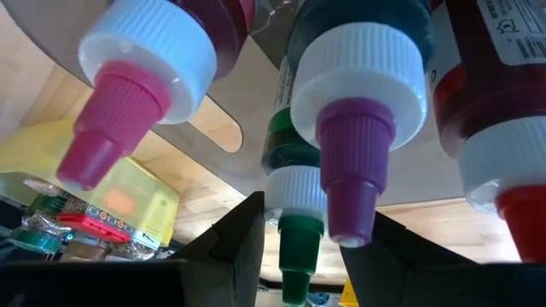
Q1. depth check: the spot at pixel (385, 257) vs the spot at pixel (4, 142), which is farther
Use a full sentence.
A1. As for the spot at pixel (385, 257) and the spot at pixel (4, 142), the farther away is the spot at pixel (4, 142).

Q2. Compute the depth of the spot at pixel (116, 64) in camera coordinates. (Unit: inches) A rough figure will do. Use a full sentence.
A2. The estimated depth of the spot at pixel (116, 64) from the camera is 2 in.

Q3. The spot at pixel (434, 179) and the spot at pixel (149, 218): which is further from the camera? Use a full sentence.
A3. Between the spot at pixel (434, 179) and the spot at pixel (149, 218), the greater distance from the camera belongs to the spot at pixel (149, 218).

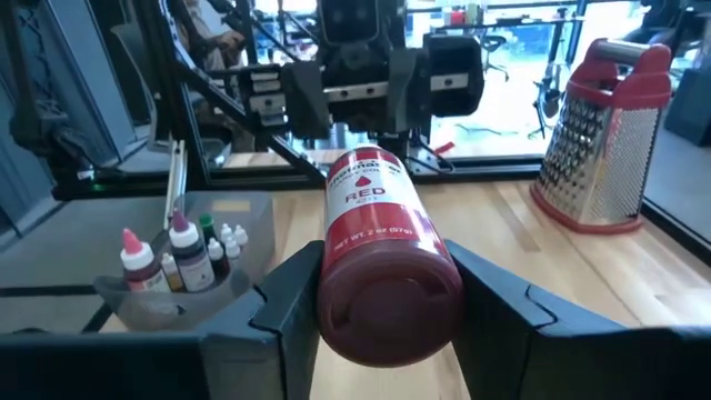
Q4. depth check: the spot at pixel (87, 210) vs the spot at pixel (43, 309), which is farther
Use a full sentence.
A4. As for the spot at pixel (87, 210) and the spot at pixel (43, 309), the farther away is the spot at pixel (87, 210).

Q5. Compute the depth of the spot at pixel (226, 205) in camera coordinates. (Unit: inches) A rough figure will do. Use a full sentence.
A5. The estimated depth of the spot at pixel (226, 205) from the camera is 20 in.

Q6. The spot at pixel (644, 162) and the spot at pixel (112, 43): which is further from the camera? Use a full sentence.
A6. Between the spot at pixel (644, 162) and the spot at pixel (112, 43), the greater distance from the camera belongs to the spot at pixel (112, 43).

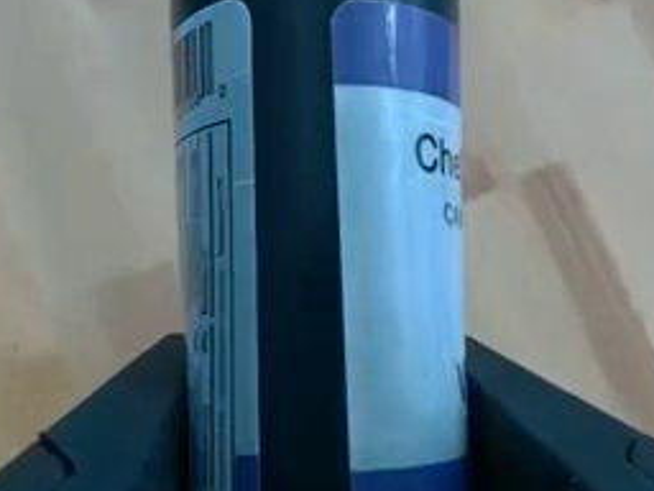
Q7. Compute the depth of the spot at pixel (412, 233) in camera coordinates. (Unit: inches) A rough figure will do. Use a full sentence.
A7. The estimated depth of the spot at pixel (412, 233) from the camera is 3 in.

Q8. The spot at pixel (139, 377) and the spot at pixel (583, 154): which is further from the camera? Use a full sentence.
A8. Between the spot at pixel (139, 377) and the spot at pixel (583, 154), the greater distance from the camera belongs to the spot at pixel (583, 154).

